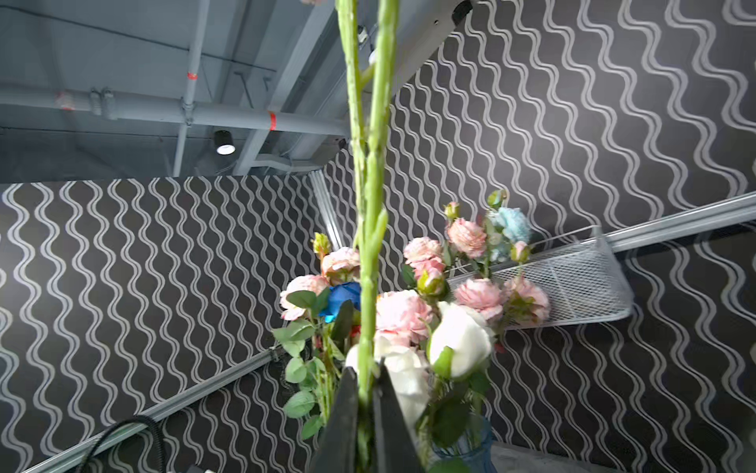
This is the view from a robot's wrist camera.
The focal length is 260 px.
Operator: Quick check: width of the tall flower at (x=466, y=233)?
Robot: I'd estimate 2.9 inches.
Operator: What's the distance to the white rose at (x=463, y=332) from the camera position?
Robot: It's about 8.0 inches away.
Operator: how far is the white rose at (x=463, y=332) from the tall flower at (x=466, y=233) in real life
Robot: Best guess: 11.4 inches.
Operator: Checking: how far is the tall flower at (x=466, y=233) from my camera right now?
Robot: Maybe 18.3 inches.
